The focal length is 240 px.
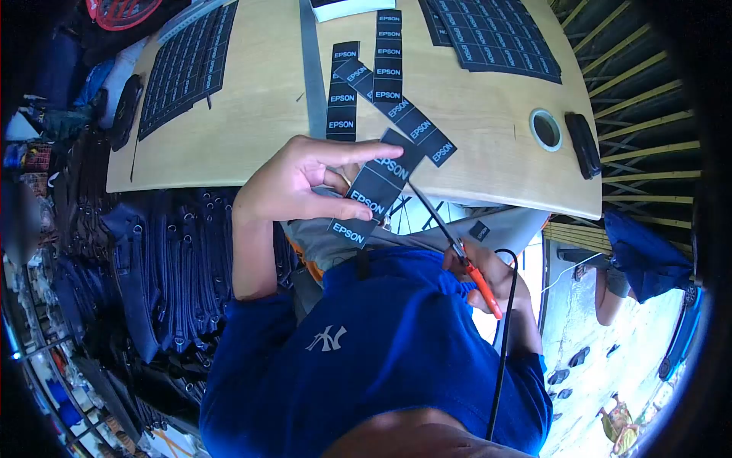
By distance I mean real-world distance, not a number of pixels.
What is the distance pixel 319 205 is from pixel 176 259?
1.716 feet

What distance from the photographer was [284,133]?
0.295 m

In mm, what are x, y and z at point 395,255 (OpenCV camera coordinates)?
(92, 52, 496)

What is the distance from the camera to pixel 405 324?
0.856ft

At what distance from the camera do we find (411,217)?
988mm

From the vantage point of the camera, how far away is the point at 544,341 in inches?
37.30

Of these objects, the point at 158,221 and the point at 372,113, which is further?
the point at 158,221

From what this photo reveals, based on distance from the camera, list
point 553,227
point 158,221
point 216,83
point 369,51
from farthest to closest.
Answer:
point 553,227, point 158,221, point 216,83, point 369,51

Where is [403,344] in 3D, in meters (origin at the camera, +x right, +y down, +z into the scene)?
(0.053, 0.119, 0.222)

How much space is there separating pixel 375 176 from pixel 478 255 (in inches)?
5.94

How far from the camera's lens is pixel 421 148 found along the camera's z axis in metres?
0.271

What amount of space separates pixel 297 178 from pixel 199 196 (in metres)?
0.578

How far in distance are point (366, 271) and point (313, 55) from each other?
41.2cm

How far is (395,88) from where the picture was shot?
0.879 feet

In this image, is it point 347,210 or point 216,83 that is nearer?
point 347,210

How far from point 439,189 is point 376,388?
0.231 meters

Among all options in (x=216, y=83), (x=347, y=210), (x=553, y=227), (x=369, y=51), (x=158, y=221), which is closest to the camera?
(x=347, y=210)

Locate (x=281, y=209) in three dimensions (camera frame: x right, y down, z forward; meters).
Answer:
(-0.060, -0.018, 0.192)

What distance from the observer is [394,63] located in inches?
10.41

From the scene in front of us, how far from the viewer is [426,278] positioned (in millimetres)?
447

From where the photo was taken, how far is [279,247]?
88.7 cm

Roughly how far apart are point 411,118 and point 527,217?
432 mm
